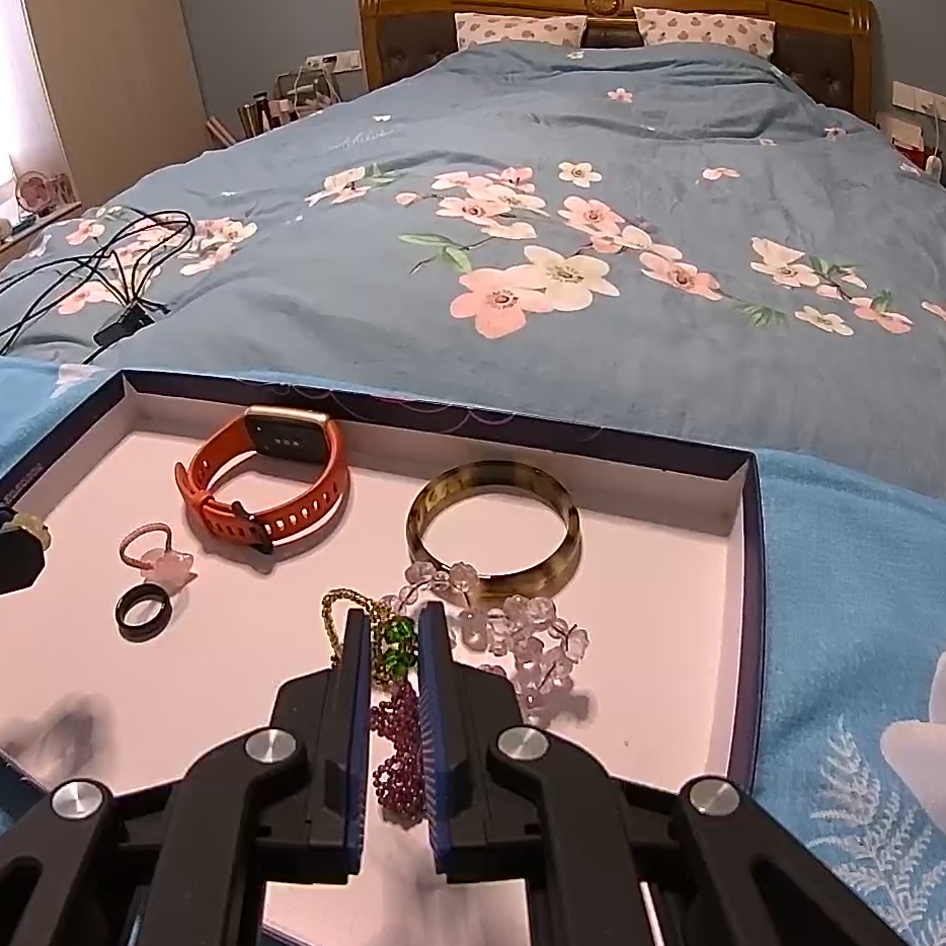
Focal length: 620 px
[request] If the shallow white tray located at (x=40, y=671) were slid straight up to the top edge of the photo, would it still be in the left half?
(a) yes
(b) no
[reply] a
[request] Where would you grab the orange watch, its left or right side, to pull it in toward the middle of the image?
(a) right
(b) left
[reply] a
[request] To centre the orange watch in the photo, should the orange watch be slid left or right, as seen from the camera?
(a) right
(b) left
[reply] a
